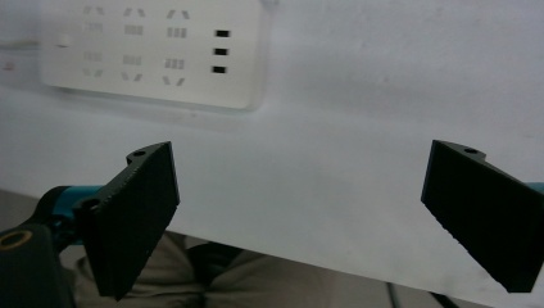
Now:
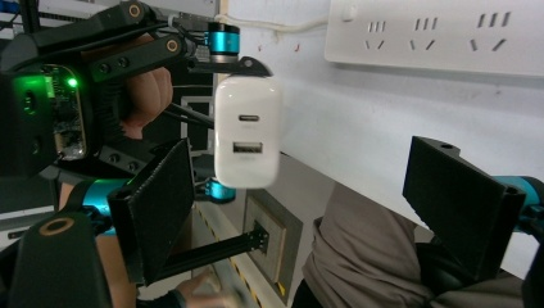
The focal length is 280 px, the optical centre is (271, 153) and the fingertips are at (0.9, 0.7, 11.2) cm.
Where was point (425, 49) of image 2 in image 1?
[134, 80]
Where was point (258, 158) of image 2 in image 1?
out of view
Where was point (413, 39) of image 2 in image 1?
[125, 71]
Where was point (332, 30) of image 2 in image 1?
[47, 53]
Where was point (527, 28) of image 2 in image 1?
[193, 72]
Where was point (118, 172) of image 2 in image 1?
out of view
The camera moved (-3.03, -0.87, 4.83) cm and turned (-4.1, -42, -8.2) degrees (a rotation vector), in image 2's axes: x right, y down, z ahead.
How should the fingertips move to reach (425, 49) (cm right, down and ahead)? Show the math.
Same point in image 1: (134, 80)
Lens distortion: small
Without the rotation = (134, 80) rotated by (4.1, 42, 8.2) degrees = (363, 59)
Disparity in x = 363 - 425 = -62 px
Pixels from centre = 363 - 271 = 92 px
Depth = (focal length · move right - pixels from centre · move ahead) / disparity = (280 · (-3.03) - 92 · 4.83) / (-62) = (-848.4 - 444.36) / (-62) = -1292.76 / (-62) = 20.9 cm
Right of the camera = (x - centre x) · depth / focal length = (425 - 271) · 20.9 / 280 = 11.5 cm
Down from the camera = (y - centre y) · depth / focal length = (49 - 153) · 20.9 / 280 = -7.8 cm
From the fingertips = (right, down, depth) - fingertips = (11.5, -7.8, 20.9) - (0.9, 0.7, 11.2) = (10.6, -8.5, 9.7) cm
Between the fingers? no
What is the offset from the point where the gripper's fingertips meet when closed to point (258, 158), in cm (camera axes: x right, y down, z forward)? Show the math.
Same point in image 1: out of view, so can't triangulate
Estimated depth ≈ 12.0 cm
Right of the camera = (x - centre x) · depth / focal length = (258 - 271) · 12.0 / 280 = -0.6 cm
Down from the camera = (y - centre y) · depth / focal length = (158 - 153) · 12.0 / 280 = 0.2 cm
From the fingertips = (right, down, depth) - fingertips = (-0.6, 0.2, 12.0) - (0.9, 0.7, 11.2) = (-1.5, -0.5, 0.8) cm
Between the fingers? maybe
